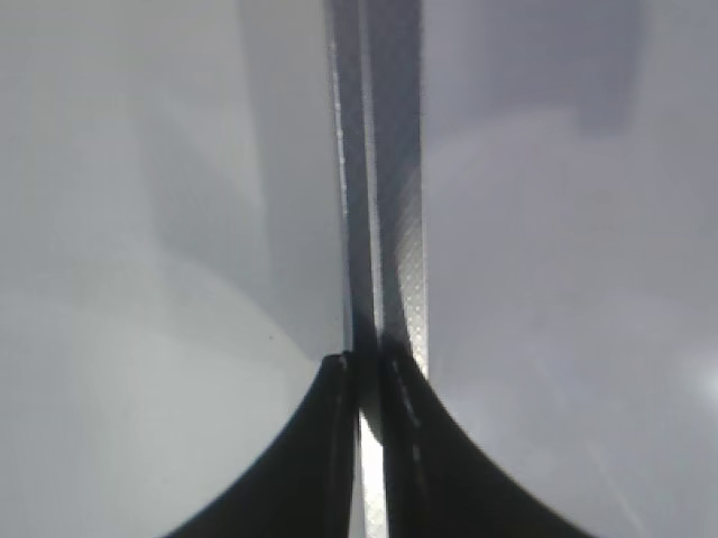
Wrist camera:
[request] Say the depth of point 473,46.
[reply] ~9.6 cm
[request] Say the depth of point 457,475.
[reply] ~7.4 cm
[request] Say the depth of point 587,116.
[reply] ~10.3 cm
